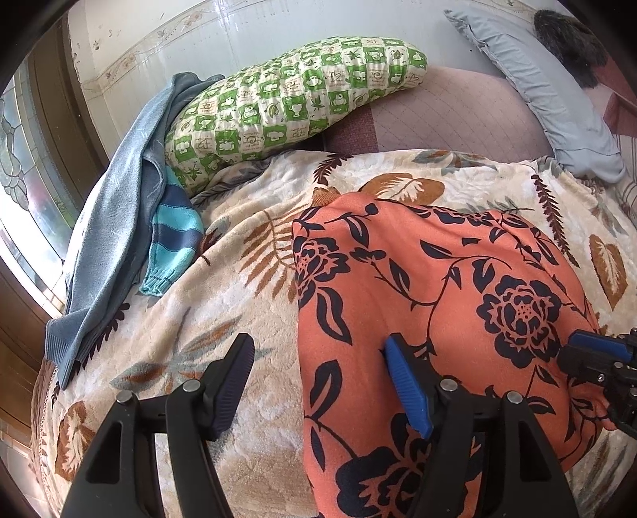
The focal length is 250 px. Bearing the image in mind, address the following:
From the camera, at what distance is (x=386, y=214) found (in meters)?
0.199

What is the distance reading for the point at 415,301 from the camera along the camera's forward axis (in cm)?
14.6

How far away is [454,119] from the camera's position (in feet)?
1.196

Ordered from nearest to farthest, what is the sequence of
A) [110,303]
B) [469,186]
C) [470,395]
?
1. [470,395]
2. [110,303]
3. [469,186]

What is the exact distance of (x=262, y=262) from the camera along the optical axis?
0.880 feet

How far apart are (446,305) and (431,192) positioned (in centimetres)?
24.3

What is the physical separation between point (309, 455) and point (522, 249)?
8.13 inches

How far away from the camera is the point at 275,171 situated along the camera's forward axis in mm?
376

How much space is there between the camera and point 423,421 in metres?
0.065

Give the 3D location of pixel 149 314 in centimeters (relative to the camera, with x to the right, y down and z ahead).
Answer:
(-19.9, 4.8, 23.7)

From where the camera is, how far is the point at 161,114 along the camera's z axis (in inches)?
11.77

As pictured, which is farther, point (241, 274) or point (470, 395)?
point (241, 274)

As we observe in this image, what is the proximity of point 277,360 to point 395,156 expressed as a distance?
1.255 ft

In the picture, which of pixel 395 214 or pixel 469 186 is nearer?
pixel 395 214

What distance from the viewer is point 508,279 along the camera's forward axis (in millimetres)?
131

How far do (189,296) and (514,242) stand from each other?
321 millimetres

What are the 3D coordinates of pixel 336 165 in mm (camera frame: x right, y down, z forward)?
(32, -188, 394)

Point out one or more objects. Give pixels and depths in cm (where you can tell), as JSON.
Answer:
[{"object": "grey pillow", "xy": [538, 88]}, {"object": "grey-blue sweater", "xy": [112, 223], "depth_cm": 27.6}, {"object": "teal striped garment", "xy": [171, 239], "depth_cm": 31.1}, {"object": "cream leaf-print blanket", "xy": [239, 279], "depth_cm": 25.8}, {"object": "green checked pillow", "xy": [291, 96], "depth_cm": 30.9}]
